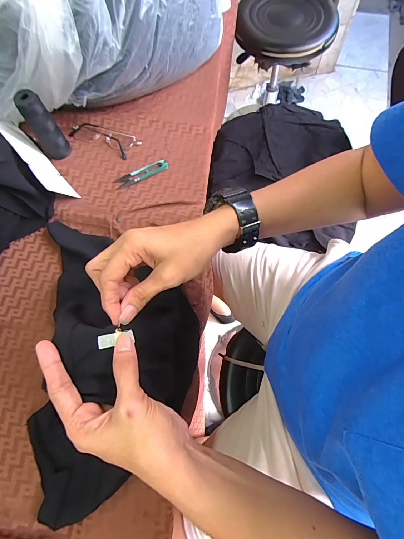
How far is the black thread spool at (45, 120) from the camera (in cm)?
48.4
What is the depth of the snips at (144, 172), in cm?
51.5
